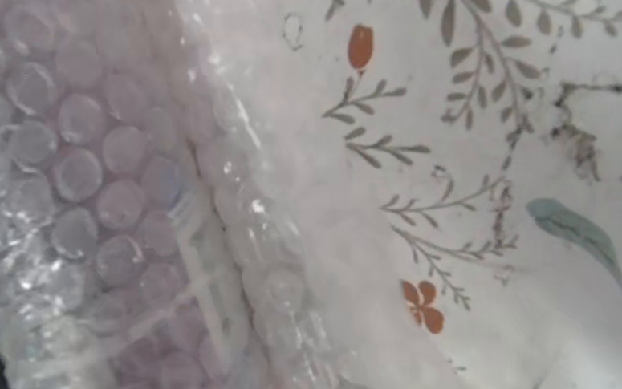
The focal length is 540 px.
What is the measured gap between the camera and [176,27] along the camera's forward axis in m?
0.144

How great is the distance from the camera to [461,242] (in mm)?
138

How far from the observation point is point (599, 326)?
13.5cm

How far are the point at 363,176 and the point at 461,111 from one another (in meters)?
0.027

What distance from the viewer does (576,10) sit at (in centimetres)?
12.4

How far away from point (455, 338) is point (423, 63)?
0.064 meters

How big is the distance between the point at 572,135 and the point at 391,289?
0.052m

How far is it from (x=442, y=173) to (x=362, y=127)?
22 mm

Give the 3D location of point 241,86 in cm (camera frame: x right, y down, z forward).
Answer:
(-1.9, -2.7, 14.3)

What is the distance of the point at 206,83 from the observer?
0.473ft

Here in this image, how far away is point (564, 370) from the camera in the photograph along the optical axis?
0.139 metres

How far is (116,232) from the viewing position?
0.385ft

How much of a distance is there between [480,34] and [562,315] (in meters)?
0.063

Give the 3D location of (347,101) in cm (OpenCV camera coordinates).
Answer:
(0.8, -2.2, 13.8)

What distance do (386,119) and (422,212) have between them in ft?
0.075

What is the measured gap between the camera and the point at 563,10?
0.407 feet

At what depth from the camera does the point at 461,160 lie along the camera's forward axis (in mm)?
135

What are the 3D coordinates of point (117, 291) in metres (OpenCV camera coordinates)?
(-0.044, 0.021, 0.116)
